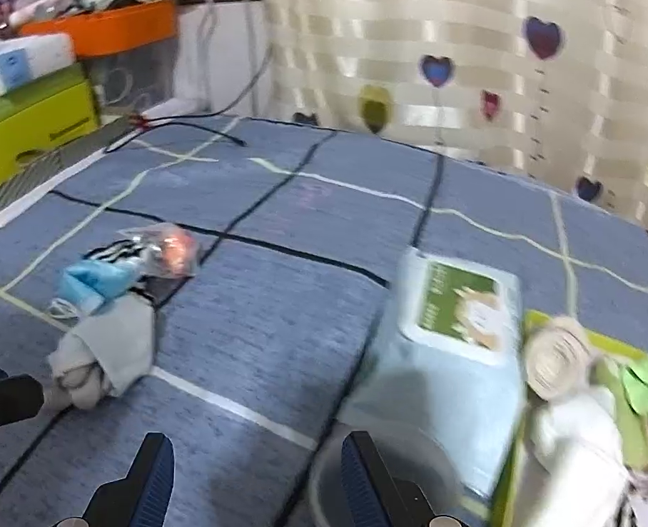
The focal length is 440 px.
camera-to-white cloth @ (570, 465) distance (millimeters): 190
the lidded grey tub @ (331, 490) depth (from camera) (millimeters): 173
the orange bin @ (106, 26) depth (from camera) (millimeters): 573
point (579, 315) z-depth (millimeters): 360
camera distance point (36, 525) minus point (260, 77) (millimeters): -576
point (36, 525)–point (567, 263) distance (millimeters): 521
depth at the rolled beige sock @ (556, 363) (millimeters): 246
